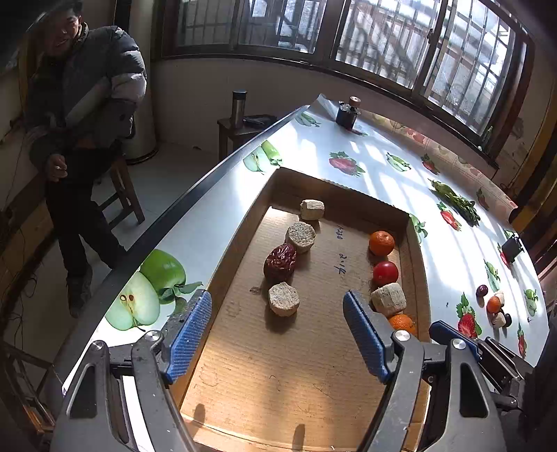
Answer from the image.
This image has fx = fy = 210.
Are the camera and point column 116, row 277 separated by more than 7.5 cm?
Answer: yes
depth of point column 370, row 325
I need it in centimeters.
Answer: about 8.1 cm
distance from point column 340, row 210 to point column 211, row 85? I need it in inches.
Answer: about 58.1 in
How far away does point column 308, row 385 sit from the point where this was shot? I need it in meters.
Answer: about 0.147 m
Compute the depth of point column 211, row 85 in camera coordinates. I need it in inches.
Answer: about 47.0 in
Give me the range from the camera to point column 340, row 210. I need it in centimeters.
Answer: about 28.7 cm
